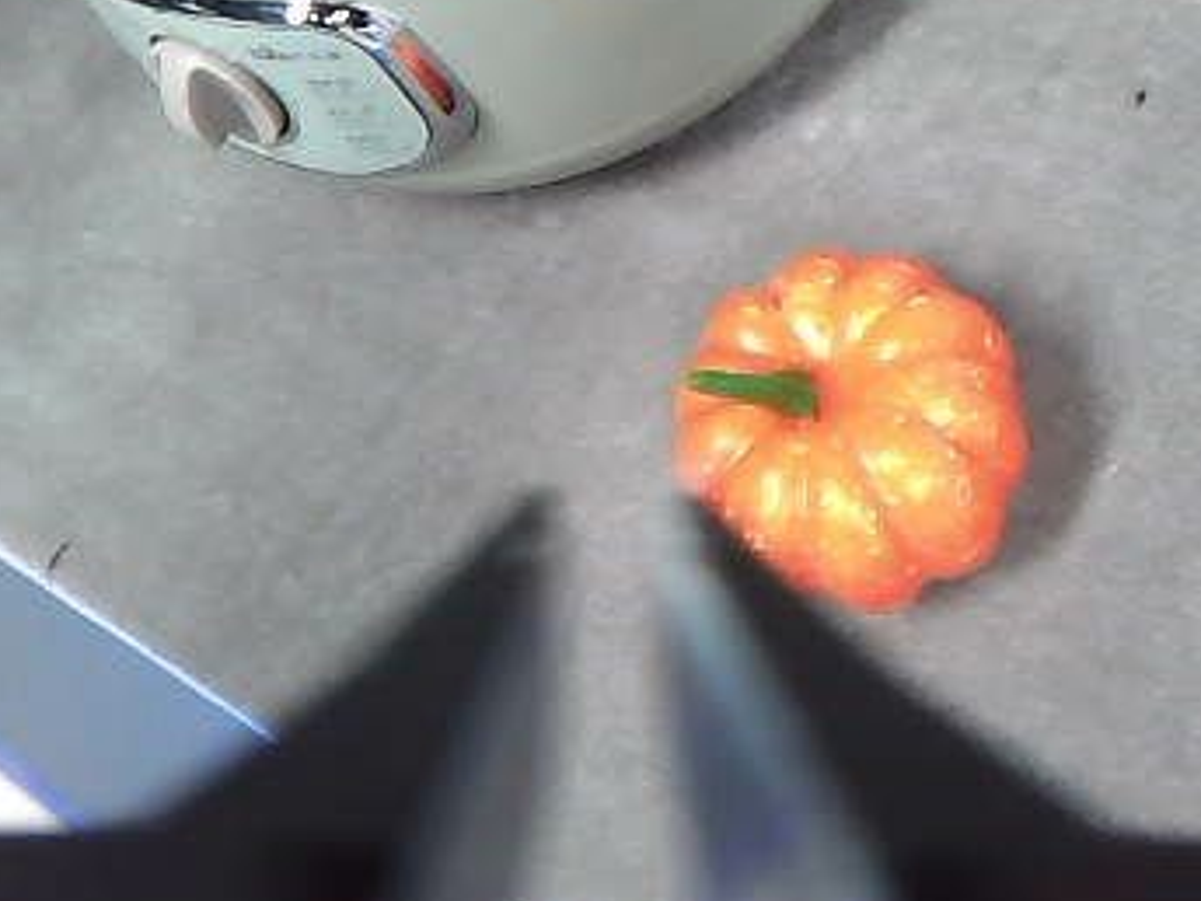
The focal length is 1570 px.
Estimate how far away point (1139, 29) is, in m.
0.42
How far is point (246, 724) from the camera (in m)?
0.41
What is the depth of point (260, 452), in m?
0.45
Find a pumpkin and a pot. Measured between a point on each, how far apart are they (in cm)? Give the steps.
Pumpkin: at (857, 424), depth ≈ 34.1 cm
Pot: at (588, 19), depth ≈ 38.2 cm
Gap in the image plane ≈ 11.0 cm
Depth gap = 38.2 - 34.1 = 4.1 cm
Straight-line distance = sqrt(gap in the image plane^2 + depth gap^2) = sqrt(11.0^2 + 4.1^2) = 11.7 cm
